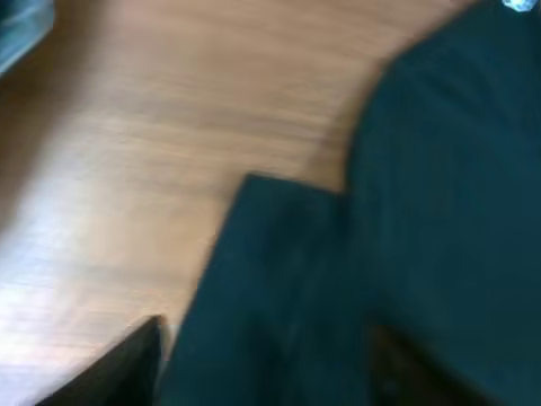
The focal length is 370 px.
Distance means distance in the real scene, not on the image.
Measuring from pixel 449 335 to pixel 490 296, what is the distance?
47 mm

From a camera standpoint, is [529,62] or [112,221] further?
[529,62]

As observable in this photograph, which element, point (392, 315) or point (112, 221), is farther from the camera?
point (392, 315)

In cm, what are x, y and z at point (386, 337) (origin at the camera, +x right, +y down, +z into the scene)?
(2.5, 3.0, 8.0)

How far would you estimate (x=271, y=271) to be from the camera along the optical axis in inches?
8.72

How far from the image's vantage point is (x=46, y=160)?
192 mm

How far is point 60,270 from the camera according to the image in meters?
0.19

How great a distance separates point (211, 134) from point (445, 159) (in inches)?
6.83

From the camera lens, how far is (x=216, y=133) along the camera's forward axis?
22.1 centimetres

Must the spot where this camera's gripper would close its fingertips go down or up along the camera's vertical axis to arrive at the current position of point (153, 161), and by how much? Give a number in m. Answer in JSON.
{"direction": "up", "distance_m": 0.057}

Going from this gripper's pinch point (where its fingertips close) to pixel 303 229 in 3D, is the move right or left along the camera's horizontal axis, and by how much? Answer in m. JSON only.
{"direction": "right", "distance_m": 0.022}

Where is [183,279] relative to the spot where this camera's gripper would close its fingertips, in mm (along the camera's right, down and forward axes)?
(-49, 9, 112)

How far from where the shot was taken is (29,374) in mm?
180

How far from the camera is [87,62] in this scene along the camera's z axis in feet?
0.66

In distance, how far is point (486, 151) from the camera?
0.929 feet

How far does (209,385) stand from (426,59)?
0.27 meters

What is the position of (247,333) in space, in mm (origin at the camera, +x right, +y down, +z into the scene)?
(-13, 76, 213)

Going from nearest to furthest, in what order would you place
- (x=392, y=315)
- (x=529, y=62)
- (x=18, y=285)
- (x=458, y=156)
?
(x=18, y=285) → (x=392, y=315) → (x=458, y=156) → (x=529, y=62)

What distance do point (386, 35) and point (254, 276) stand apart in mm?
196

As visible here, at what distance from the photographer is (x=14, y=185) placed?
0.19 meters

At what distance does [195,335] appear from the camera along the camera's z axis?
0.20 m

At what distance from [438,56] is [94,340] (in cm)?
29.7

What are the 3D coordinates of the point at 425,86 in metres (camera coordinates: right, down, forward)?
(0.115, -0.086, 0.270)

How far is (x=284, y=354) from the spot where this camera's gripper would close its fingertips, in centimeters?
13.5

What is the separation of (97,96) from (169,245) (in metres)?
0.09

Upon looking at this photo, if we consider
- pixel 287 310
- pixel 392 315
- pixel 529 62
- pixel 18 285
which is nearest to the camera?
pixel 18 285

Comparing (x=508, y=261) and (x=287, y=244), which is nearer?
(x=287, y=244)
